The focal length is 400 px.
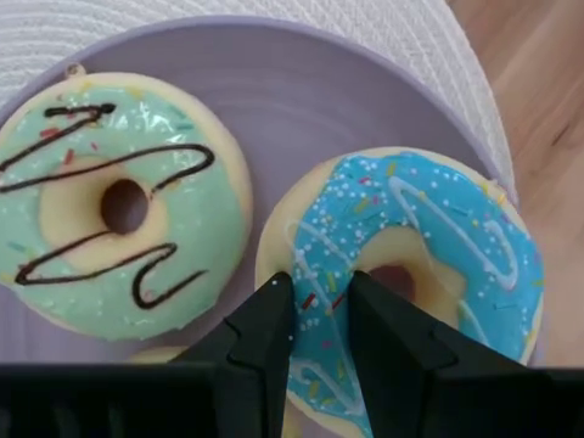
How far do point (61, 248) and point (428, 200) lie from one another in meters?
0.103

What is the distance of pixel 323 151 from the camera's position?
0.473 ft

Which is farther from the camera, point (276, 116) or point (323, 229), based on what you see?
point (276, 116)

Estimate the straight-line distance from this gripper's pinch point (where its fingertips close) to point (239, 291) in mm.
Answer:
40

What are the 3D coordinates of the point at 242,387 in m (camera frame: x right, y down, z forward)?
(-0.005, 0.019, 0.044)

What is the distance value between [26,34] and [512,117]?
19.1 centimetres

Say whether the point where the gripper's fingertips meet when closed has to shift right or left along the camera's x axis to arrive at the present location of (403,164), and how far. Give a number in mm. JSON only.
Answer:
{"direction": "right", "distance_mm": 20}

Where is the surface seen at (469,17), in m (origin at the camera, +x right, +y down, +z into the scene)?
(0.070, -0.080, 0.157)

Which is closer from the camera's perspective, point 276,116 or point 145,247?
point 145,247

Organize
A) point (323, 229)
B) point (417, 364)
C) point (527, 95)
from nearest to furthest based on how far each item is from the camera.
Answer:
point (417, 364) → point (323, 229) → point (527, 95)

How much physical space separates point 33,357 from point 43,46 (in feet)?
0.376

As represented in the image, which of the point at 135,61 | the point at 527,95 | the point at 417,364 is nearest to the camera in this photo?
the point at 417,364

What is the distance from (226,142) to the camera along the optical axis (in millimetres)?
119

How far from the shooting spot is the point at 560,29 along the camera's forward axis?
0.158 metres

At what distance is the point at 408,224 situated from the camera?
101mm

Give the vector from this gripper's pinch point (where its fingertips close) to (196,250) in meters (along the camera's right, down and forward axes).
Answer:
(-0.036, -0.011, 0.005)

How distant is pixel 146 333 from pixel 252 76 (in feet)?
0.314

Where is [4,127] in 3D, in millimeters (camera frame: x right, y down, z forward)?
(-84, -27, 113)

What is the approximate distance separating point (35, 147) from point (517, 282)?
0.443ft

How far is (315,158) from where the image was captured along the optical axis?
14.3 cm

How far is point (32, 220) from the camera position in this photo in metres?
0.110

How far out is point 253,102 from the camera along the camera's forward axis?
0.143m

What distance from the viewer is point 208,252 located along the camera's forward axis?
115 mm

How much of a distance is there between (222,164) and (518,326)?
9.1cm

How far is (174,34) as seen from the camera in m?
0.135

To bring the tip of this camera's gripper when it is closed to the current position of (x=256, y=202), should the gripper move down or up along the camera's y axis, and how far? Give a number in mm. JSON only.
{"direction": "up", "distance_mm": 26}

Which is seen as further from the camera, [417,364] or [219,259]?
[219,259]
